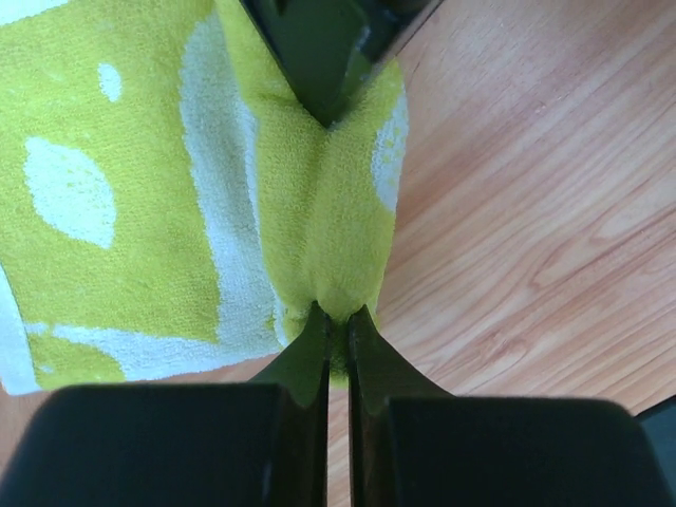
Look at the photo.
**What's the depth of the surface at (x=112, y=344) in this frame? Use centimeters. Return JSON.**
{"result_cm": 15.5}

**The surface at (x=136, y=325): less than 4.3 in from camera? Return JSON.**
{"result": false}

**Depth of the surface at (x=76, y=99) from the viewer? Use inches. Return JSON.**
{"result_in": 5.0}

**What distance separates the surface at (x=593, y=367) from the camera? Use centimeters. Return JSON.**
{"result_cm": 15.6}

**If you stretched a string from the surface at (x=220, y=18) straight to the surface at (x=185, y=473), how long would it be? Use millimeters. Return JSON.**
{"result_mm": 120}

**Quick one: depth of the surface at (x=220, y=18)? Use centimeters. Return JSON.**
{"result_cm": 11.4}

